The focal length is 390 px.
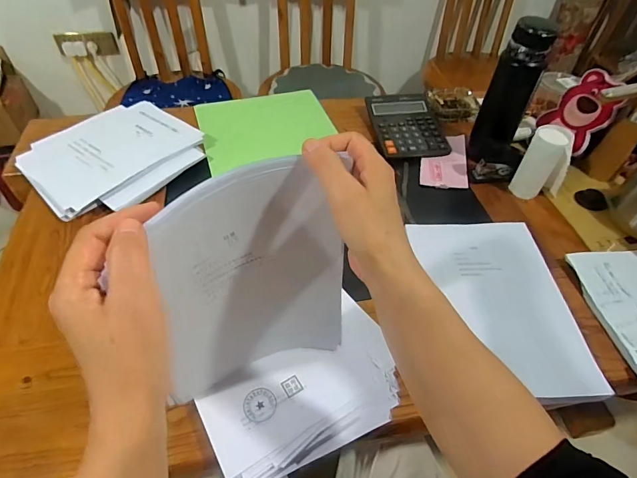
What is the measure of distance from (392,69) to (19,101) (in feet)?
5.247

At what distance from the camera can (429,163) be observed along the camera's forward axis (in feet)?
2.780

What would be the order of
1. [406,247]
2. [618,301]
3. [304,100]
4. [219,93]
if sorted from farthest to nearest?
[219,93] > [304,100] > [618,301] > [406,247]

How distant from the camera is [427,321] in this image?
276mm

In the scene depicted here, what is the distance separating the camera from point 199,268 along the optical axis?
331 millimetres

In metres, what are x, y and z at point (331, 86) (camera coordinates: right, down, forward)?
(0.053, -0.625, 1.596)

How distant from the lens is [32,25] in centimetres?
149.9

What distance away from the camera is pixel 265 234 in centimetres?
34.9

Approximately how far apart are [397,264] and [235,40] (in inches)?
64.70

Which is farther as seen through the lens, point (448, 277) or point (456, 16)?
point (456, 16)

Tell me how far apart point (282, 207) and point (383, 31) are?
1.777 meters

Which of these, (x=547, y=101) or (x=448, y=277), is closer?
(x=448, y=277)

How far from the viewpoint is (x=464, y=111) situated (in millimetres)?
975

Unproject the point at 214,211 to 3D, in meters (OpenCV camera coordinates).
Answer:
(-0.081, -0.021, 0.301)

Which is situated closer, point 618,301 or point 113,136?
point 618,301

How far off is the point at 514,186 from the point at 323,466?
2.727 feet

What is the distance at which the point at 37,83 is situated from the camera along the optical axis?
5.325ft

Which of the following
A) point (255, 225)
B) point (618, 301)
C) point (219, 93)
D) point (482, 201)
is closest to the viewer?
point (255, 225)

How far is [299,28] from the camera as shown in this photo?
1.563m

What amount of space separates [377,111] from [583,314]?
600 mm

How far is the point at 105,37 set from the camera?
1.471 meters

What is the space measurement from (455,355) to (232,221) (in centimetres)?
19.9

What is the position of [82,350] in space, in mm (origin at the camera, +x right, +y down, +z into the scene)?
(-133, 62, 217)
